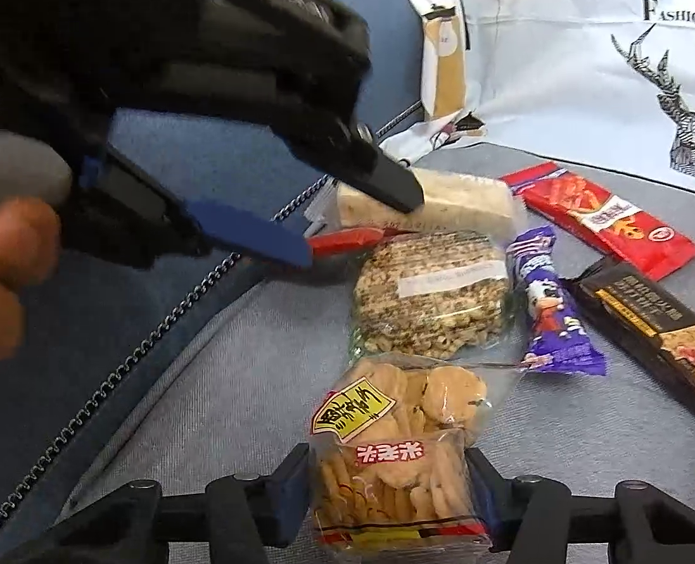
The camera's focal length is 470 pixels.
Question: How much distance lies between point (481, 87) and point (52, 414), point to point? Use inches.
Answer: approx. 19 inches

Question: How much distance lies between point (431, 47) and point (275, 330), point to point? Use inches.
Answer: approx. 12 inches

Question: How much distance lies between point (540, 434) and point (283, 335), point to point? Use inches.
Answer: approx. 6 inches

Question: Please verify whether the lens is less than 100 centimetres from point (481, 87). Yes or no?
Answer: yes

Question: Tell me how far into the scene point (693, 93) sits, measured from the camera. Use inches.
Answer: approx. 14 inches

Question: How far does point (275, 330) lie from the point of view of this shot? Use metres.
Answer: approx. 0.27 metres

